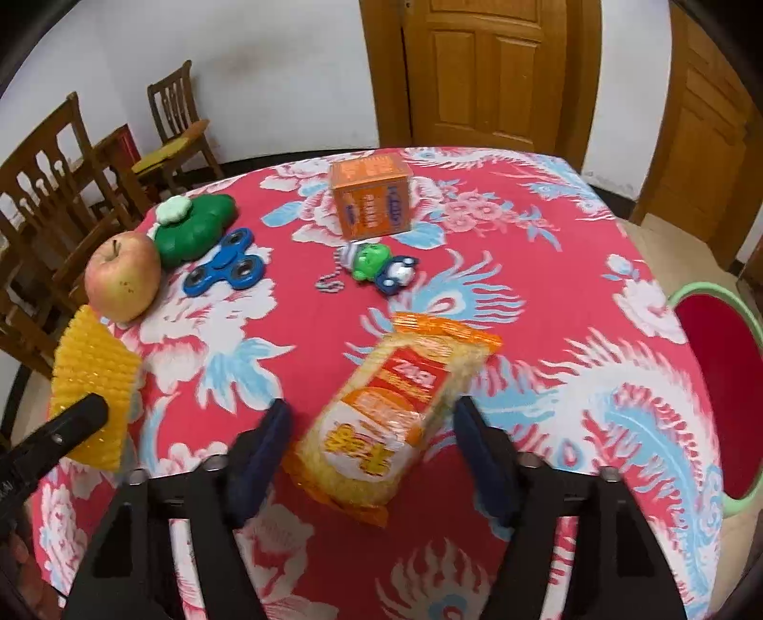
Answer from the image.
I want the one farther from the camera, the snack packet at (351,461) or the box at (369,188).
The box.
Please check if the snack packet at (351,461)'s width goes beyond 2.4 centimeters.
Yes.
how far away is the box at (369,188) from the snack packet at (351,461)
Around 14.9 centimeters.
